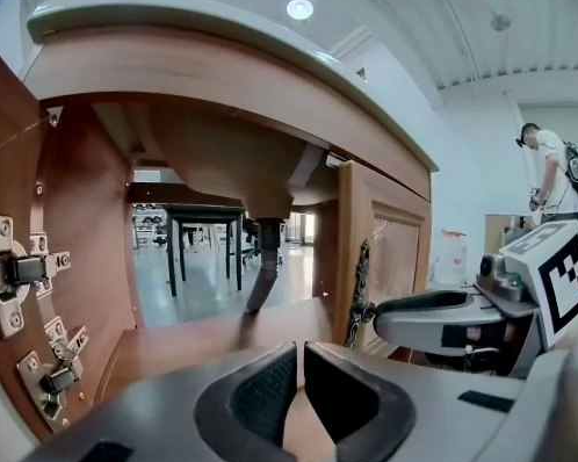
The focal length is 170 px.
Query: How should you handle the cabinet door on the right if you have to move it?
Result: Grip its ornate handle and swing it gently on its hinges, without forcing it.
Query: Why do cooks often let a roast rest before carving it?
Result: Resting lets the juices settle back into the meat, so less runs out when it's cut.
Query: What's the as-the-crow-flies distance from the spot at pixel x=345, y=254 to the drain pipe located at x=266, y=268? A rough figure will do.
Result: 177 mm
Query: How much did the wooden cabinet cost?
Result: I can't tell its price from the picture.
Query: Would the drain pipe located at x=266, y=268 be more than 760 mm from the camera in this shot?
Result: No
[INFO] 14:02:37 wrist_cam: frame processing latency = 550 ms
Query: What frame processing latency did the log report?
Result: 550 ms
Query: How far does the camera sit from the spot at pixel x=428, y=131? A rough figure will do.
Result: 2122 mm
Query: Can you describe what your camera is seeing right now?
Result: I see the inside of an open wooden sink cabinet with no back panel, with gripper jaws in front of it and a bright, spacious room beyond.
